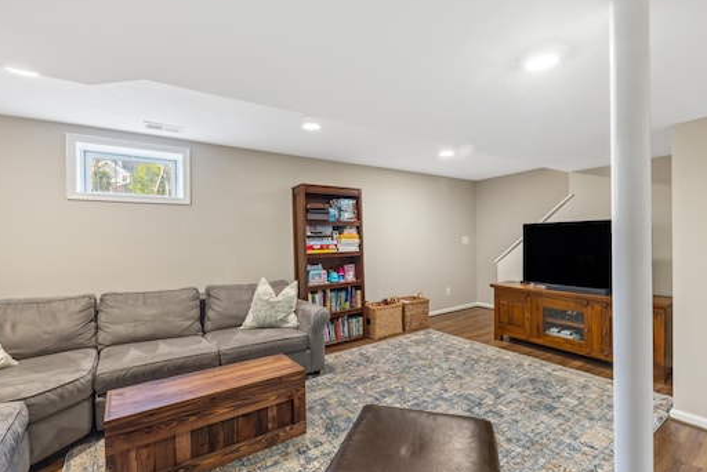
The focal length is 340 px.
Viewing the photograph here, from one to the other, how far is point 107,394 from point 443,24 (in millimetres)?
2678

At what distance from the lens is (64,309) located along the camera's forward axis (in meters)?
2.83

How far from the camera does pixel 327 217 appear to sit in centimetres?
417

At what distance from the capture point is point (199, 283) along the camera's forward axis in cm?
366

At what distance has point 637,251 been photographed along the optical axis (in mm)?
1013

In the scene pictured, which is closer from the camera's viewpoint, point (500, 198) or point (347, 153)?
point (347, 153)

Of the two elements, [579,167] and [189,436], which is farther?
[579,167]

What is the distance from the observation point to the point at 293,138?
3464 millimetres

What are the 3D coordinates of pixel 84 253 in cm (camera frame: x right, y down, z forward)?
(-232, 16, 322)

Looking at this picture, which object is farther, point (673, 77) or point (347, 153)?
point (347, 153)

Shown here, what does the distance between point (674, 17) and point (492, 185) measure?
461 centimetres

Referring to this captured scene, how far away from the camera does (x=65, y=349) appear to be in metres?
2.73

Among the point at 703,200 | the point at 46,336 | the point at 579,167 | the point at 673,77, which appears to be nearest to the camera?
the point at 673,77

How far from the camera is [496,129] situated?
8.47ft

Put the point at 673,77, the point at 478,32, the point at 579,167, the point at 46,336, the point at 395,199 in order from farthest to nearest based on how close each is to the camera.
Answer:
1. the point at 395,199
2. the point at 579,167
3. the point at 46,336
4. the point at 673,77
5. the point at 478,32

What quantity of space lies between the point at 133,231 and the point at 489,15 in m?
3.43

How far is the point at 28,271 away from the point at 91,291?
0.44 m

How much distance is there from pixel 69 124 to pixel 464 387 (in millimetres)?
4043

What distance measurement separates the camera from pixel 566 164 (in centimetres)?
369

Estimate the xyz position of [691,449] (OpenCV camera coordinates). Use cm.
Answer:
(207, 131, 182)

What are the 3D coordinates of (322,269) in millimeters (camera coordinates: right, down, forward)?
(-341, 412, 4119)

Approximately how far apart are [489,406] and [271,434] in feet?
5.09

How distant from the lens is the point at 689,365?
2078mm
